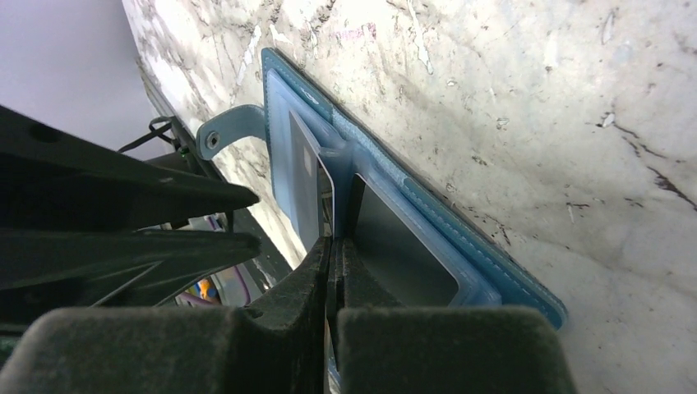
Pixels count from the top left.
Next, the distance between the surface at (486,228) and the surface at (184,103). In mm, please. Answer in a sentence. A string stretched from the surface at (486,228) to the surface at (184,103) would measure 387 millimetres.
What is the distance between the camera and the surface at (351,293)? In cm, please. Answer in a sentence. The depth of the surface at (351,293) is 8.5 centimetres.
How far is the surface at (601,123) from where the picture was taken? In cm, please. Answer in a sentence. The surface at (601,123) is at a depth of 6.7 centimetres.
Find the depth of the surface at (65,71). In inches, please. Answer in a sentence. The z-distance from the camera to the surface at (65,71) is 21.5 inches.
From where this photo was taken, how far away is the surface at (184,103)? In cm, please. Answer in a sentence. Seen from the camera, the surface at (184,103) lies at a depth of 39.4 centimetres.
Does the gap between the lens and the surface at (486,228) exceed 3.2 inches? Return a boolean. True
